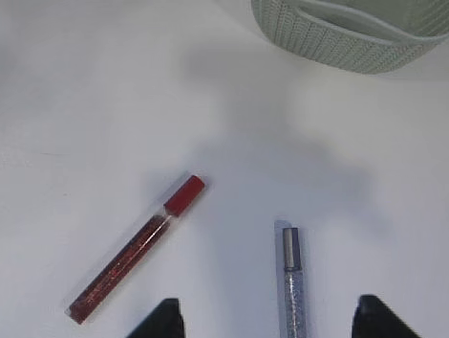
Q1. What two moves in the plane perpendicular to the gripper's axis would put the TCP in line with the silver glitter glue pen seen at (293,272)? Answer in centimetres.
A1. 2.3 right, then 11.2 down

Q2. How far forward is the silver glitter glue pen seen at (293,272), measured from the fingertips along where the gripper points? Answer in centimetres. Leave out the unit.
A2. 19.7

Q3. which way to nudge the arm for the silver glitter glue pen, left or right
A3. right

